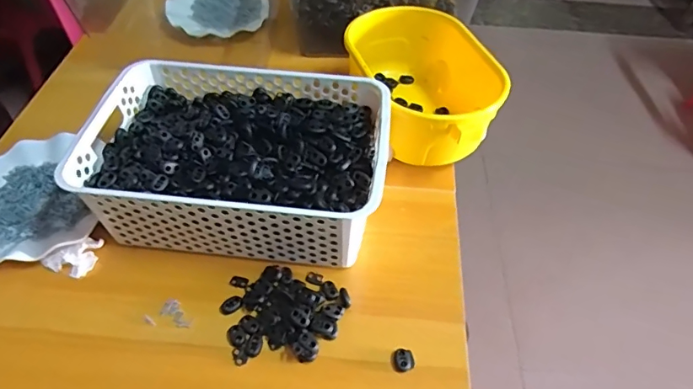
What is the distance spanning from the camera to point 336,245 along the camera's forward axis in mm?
490

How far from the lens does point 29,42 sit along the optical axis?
1260mm

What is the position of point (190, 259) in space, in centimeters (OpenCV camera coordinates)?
(-16.9, 7.1, 53.6)

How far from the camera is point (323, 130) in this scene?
0.55 metres

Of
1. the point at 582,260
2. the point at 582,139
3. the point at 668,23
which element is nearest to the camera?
the point at 582,260

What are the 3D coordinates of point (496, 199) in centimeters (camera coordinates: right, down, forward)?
(37.1, 1.2, 122.9)

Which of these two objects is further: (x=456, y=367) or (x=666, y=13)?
(x=666, y=13)

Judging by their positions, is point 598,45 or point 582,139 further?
point 598,45

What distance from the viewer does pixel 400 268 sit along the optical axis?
54.0 centimetres

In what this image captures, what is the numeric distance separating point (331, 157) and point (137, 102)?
0.25m

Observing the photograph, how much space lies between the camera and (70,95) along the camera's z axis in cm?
76.9

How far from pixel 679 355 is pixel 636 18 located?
1.43 m

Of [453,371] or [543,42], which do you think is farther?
[543,42]

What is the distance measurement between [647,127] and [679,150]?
4.31 inches

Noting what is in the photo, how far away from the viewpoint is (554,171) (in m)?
1.43

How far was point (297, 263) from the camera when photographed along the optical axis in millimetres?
531

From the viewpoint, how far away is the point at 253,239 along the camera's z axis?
500 mm

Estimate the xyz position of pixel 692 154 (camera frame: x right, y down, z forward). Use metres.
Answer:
(0.976, -0.113, 1.397)

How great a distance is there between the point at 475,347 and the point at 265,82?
68.0 cm

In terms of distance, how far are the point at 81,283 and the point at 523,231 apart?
978mm

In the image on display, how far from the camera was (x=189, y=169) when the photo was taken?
52.4cm

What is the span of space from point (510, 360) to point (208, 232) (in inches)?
28.17

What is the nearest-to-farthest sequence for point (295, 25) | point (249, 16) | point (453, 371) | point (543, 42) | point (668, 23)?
point (453, 371)
point (295, 25)
point (249, 16)
point (543, 42)
point (668, 23)
